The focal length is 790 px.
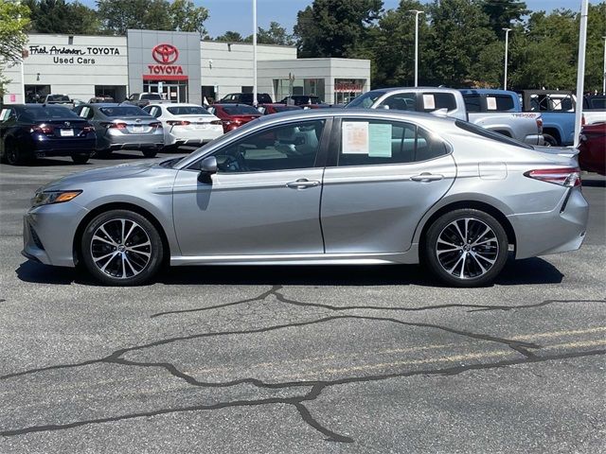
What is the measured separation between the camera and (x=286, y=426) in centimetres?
416

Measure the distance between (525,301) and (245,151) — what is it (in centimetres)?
272

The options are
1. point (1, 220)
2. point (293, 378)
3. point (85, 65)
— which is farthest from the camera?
point (85, 65)

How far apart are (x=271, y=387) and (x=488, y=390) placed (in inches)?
50.4

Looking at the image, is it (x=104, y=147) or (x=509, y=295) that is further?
(x=104, y=147)

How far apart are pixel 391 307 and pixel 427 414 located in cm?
212

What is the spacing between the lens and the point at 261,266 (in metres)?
7.38

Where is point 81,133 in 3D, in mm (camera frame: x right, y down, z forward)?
(-5486, -2314, 19609)

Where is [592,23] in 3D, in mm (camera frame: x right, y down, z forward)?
(26514, -18703, 72438)

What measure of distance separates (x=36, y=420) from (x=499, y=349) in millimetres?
2996

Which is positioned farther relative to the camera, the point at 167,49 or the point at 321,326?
the point at 167,49

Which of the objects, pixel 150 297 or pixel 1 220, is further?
pixel 1 220

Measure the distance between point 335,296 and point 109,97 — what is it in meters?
54.9

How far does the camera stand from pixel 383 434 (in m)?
4.06

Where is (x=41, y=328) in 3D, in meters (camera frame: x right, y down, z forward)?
(-1.95, 0.76, 5.88)

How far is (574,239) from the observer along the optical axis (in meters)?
7.04

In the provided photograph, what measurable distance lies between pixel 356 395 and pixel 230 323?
5.44 feet

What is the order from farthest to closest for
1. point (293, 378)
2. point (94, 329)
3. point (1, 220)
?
point (1, 220) > point (94, 329) > point (293, 378)

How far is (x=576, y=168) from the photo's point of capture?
7137 millimetres

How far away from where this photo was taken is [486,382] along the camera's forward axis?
188 inches

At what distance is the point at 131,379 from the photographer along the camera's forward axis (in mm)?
4848

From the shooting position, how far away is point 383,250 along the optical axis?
694 centimetres

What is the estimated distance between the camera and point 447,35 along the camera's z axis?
259 ft
